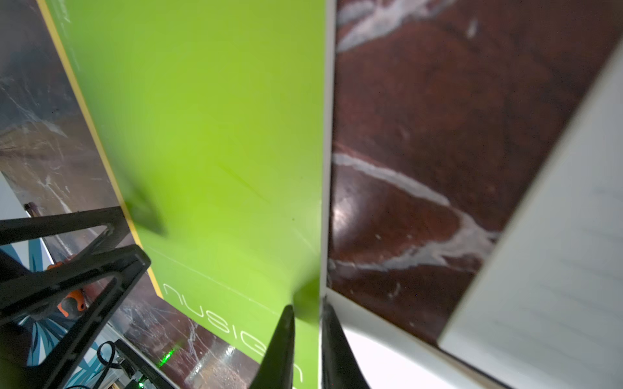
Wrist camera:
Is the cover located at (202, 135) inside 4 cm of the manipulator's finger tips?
Nope

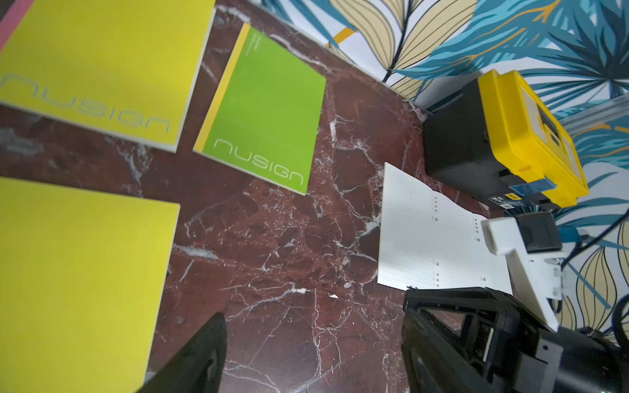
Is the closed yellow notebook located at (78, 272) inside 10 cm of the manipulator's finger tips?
Nope

